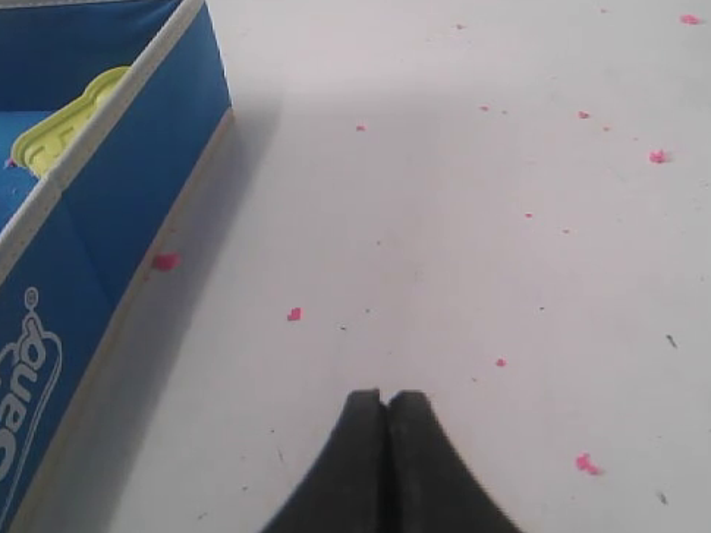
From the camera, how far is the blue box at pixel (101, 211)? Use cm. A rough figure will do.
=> 29
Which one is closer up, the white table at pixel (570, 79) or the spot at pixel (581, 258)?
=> spot at pixel (581, 258)
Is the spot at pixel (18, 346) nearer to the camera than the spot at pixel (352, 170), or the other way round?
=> spot at pixel (18, 346)
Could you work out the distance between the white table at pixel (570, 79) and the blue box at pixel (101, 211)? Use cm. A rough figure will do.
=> 29
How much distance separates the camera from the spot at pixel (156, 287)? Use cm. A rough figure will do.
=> 33
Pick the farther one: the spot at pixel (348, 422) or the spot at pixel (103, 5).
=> spot at pixel (103, 5)
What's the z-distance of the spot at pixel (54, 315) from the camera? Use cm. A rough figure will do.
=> 26
